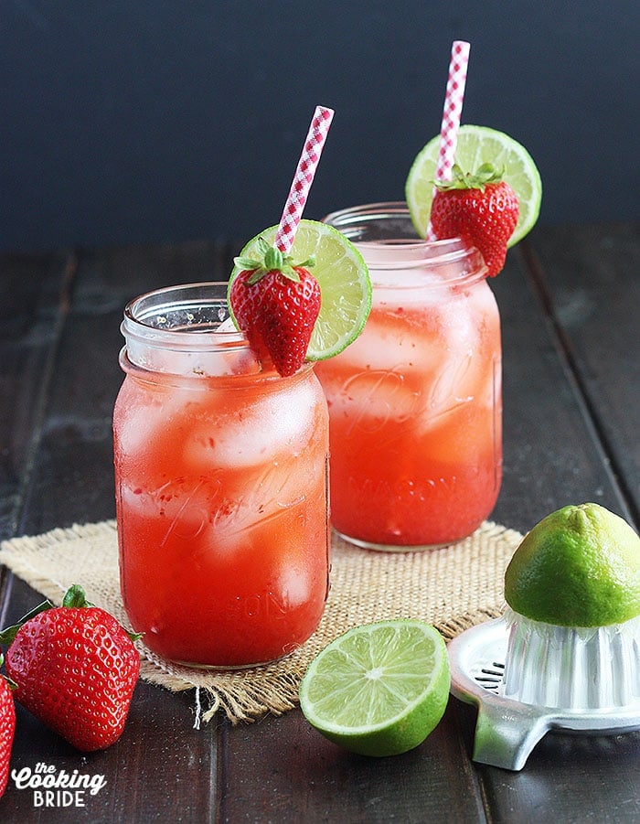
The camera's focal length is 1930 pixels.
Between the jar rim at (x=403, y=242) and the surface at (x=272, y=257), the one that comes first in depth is the surface at (x=272, y=257).
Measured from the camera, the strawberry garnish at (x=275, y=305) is 69 cm away.
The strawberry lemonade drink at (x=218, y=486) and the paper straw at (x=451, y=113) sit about 19 cm from each other.
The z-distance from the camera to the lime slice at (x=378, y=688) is 69 cm.
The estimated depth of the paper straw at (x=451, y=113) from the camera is 80 cm.
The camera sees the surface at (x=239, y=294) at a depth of 70 cm.
